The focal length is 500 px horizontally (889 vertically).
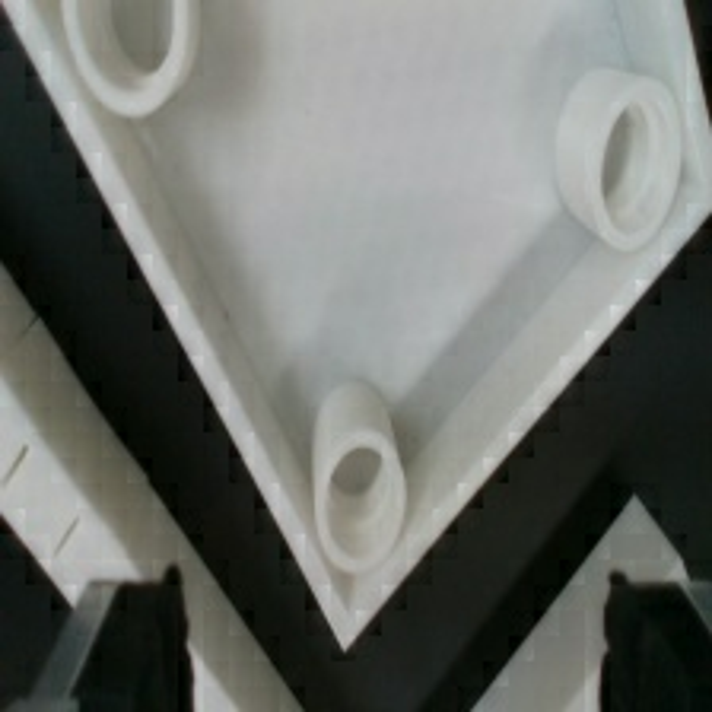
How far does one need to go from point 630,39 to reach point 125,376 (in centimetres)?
19.7

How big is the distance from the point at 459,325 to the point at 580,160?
5.5 centimetres

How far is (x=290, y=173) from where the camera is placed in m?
0.178

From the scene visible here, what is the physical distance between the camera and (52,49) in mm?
138

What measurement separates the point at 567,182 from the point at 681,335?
7.8 cm

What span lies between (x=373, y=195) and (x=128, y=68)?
0.274 feet

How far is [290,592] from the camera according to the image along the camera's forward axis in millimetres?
214

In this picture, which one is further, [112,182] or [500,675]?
[500,675]

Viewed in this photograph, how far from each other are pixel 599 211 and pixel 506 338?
4.6 centimetres

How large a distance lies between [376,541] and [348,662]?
0.055m

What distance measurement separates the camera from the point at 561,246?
0.200 metres

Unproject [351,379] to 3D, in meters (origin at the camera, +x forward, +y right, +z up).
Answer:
(0.197, -0.004, -0.007)

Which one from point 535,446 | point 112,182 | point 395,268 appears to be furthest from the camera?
point 535,446

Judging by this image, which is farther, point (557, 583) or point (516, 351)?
point (557, 583)

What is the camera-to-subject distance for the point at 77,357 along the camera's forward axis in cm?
18.1

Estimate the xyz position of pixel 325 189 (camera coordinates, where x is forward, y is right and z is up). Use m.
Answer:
(0.181, -0.013, 0.033)

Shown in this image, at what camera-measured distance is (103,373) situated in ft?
0.603

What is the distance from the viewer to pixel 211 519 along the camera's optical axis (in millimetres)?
202

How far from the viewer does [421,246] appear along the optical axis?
19.1cm

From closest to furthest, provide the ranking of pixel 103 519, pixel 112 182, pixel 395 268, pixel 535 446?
1. pixel 112 182
2. pixel 103 519
3. pixel 395 268
4. pixel 535 446

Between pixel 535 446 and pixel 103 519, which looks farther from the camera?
pixel 535 446

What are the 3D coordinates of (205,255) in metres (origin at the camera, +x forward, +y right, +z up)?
(0.179, -0.056, 0.019)

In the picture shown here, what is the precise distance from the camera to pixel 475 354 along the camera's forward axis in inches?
8.02
